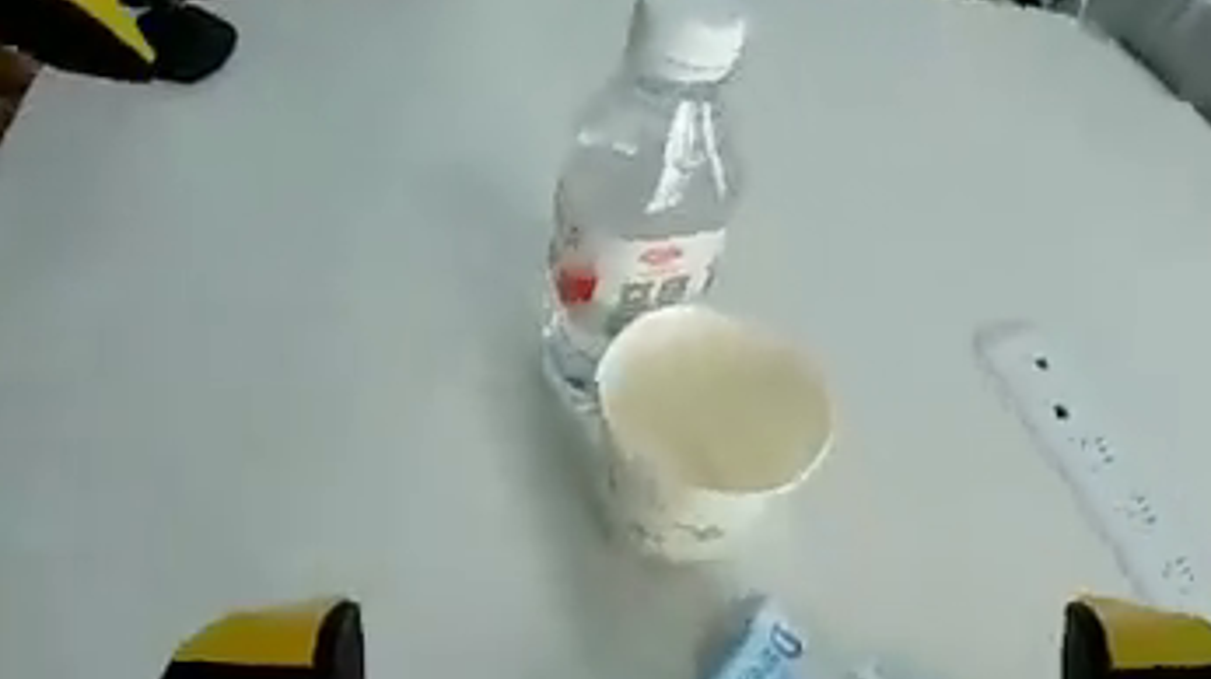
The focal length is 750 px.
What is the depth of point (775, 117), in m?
0.52
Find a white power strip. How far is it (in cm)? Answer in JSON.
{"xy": [1041, 383], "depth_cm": 39.1}
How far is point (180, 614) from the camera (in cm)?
21.0
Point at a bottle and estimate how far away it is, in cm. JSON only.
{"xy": [652, 180], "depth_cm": 22.8}
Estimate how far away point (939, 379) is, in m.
0.38
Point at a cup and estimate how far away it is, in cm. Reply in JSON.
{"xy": [715, 407], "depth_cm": 24.3}
